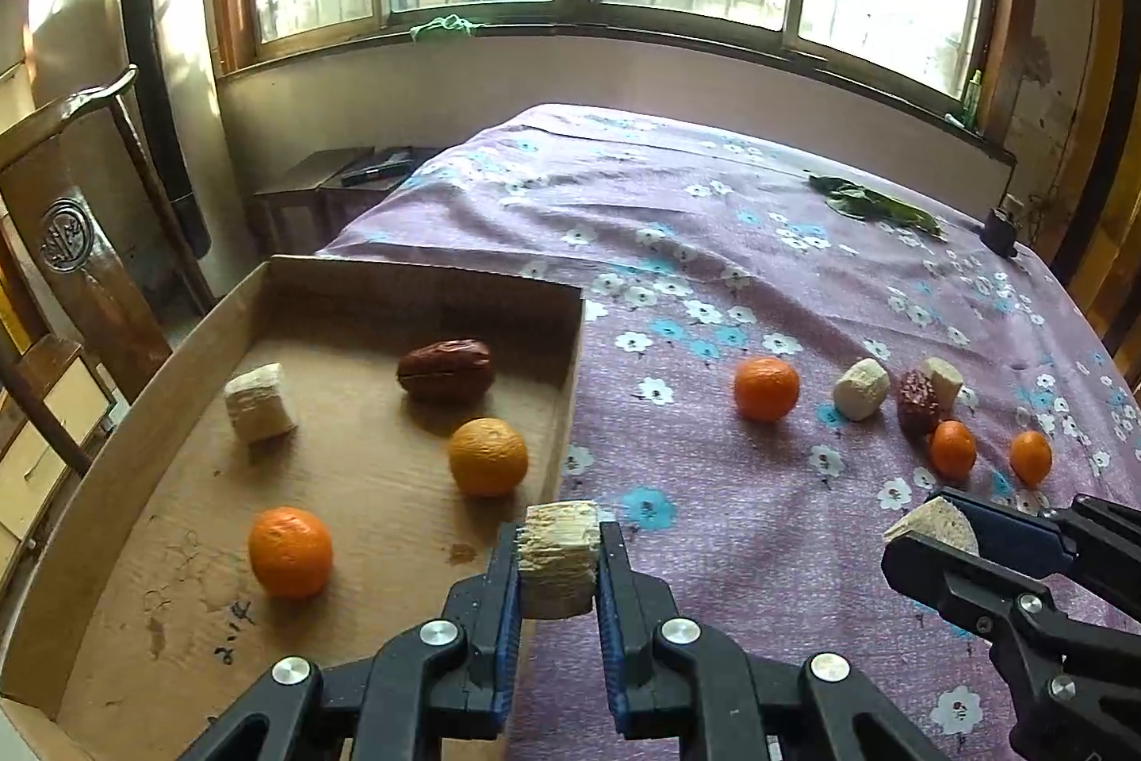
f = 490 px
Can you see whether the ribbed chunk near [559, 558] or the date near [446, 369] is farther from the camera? the date
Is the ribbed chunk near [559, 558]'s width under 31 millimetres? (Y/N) Y
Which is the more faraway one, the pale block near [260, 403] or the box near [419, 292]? the box
